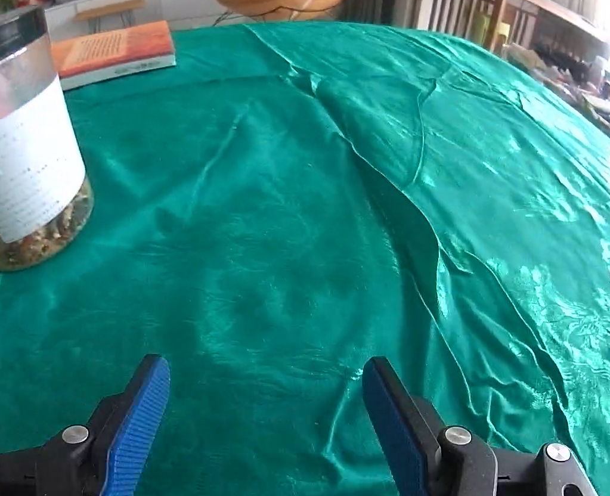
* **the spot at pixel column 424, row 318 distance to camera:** 151 millimeters.
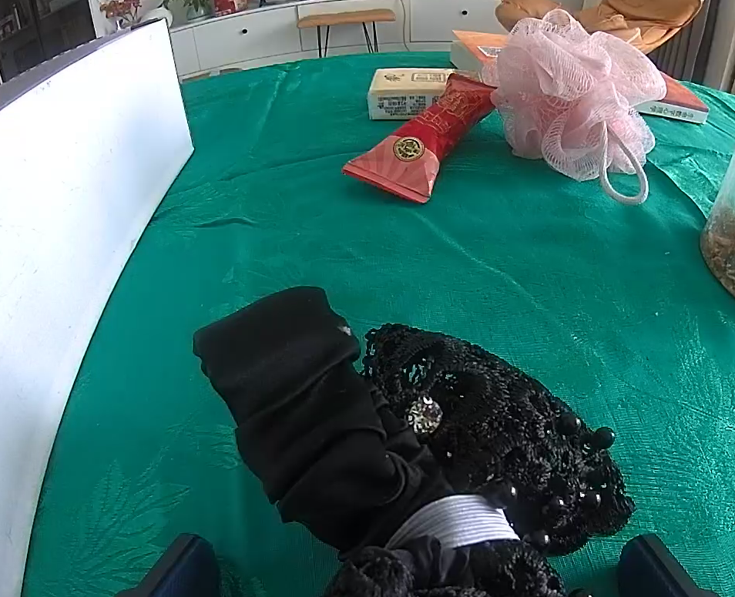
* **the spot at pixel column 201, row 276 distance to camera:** 210 millimeters.
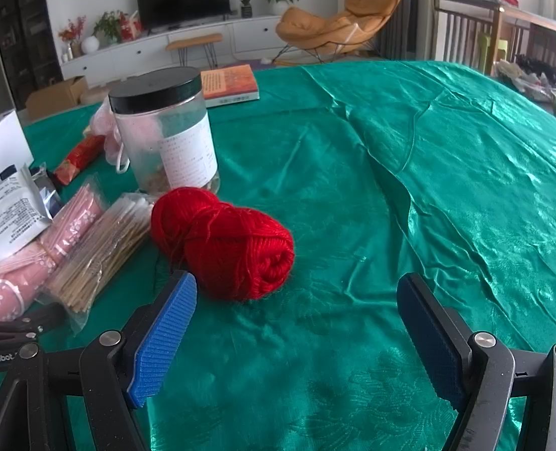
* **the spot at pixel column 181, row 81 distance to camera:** 218 millimeters.
